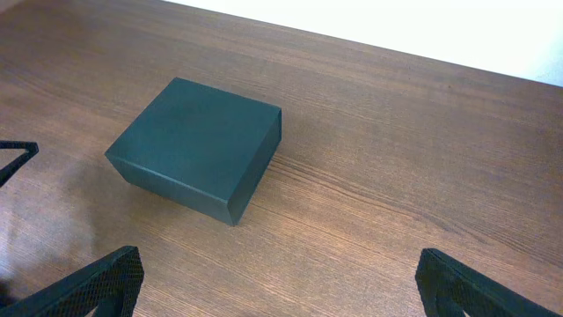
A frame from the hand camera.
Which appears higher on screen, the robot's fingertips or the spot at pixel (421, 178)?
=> The spot at pixel (421, 178).
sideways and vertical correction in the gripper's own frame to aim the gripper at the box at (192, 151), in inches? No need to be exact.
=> left: 5, down: 4
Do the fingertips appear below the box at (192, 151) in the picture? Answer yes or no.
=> Yes.
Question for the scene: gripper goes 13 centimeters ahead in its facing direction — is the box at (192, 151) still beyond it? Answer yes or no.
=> Yes.
